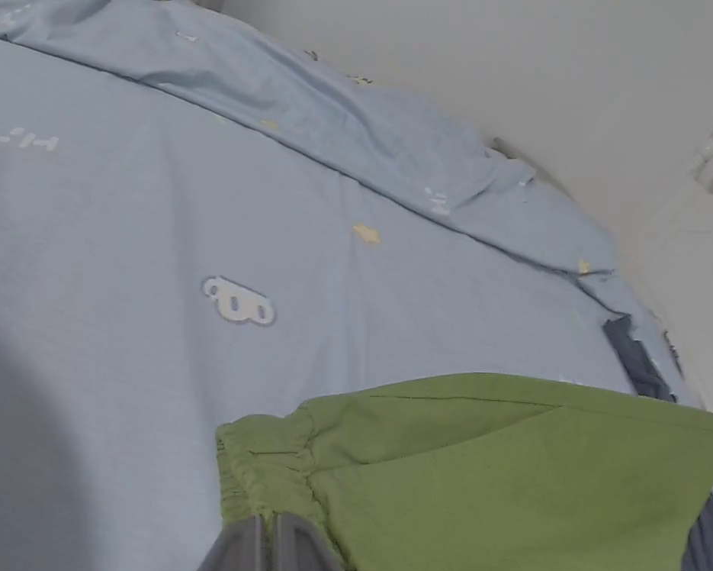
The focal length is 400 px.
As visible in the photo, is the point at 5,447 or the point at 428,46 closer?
the point at 5,447

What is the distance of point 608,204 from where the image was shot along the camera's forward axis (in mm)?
1388

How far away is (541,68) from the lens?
4.495ft

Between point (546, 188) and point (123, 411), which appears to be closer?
point (123, 411)

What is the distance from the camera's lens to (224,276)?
0.847 feet

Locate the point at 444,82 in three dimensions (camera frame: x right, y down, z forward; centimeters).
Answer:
(34.3, -74.5, 140.6)

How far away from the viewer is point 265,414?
20.5 centimetres

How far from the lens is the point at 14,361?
0.140 metres

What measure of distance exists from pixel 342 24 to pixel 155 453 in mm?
1479

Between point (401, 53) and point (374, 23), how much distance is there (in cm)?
14.2

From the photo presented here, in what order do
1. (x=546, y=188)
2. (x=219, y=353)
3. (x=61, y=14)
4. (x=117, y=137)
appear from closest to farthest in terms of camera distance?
(x=219, y=353) < (x=117, y=137) < (x=61, y=14) < (x=546, y=188)

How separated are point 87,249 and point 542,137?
5.690 feet

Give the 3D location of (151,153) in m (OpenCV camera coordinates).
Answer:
(-0.174, -0.121, 0.309)

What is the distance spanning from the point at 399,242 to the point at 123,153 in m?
0.287

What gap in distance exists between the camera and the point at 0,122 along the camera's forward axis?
9.20 inches

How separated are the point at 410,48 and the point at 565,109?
662 mm

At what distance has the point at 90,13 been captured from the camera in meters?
0.399

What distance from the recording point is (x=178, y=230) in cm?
26.4

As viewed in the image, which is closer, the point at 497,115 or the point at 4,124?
the point at 4,124

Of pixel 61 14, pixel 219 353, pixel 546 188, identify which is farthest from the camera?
pixel 546 188

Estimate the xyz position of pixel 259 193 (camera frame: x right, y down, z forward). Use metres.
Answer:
(-0.086, -0.086, 0.352)

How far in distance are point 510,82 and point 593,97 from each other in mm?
369

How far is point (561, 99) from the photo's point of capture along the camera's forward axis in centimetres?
145.0
